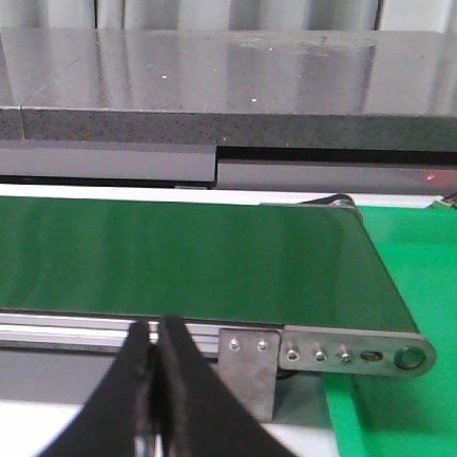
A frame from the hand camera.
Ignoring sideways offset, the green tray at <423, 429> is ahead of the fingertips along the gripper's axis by 13.9cm.
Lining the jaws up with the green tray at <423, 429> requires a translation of 15.4cm right and 14.9cm down.
